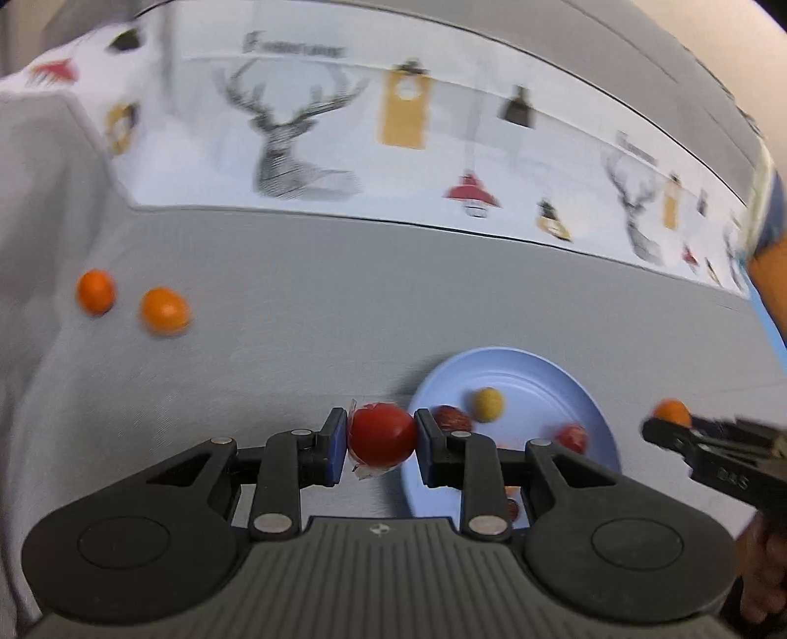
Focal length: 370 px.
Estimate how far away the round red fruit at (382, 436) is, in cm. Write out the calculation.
Actual size ≈ 2.6 cm
Endpoints: (382, 402), (382, 468)
Apparent size = 468 - 402 = 66 px
Depth = focal length × actual size / apparent size = 370 × 2.6 / 66 = 14.6 cm
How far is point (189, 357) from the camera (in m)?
0.25
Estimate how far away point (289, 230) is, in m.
0.36
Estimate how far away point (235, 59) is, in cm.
34.0
